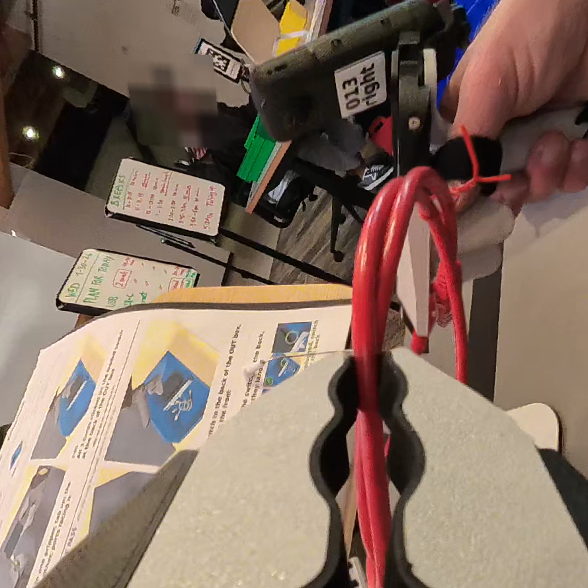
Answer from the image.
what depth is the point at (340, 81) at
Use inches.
The depth is 13.1in.
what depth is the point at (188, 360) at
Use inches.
The depth is 17.9in.
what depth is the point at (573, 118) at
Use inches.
The depth is 11.4in.
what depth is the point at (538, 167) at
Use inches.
The depth is 11.2in.
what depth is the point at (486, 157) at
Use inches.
The depth is 10.2in.
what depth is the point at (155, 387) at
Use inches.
The depth is 17.8in.
